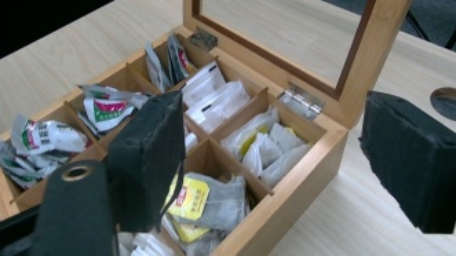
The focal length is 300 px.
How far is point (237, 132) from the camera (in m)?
0.263
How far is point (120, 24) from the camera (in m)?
0.504
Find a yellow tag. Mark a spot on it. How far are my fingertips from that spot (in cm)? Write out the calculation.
Where the fingertips would meet: pixel (271, 113), depth: about 11.2 cm
Yellow tag: pixel (188, 205), depth: about 22.3 cm
Ahead = object depth - fingertip depth = 22.3 - 11.2 = 11.1 cm
Right of the fingertips: about -5.3 cm
Down from the fingertips: about 7.7 cm
Straight-line distance = sqrt(ahead^2 + right^2 + down^2) = sqrt(11.1^2 + (-5.3)^2 + 7.7^2) = 14.5 cm
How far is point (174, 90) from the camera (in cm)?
28.6
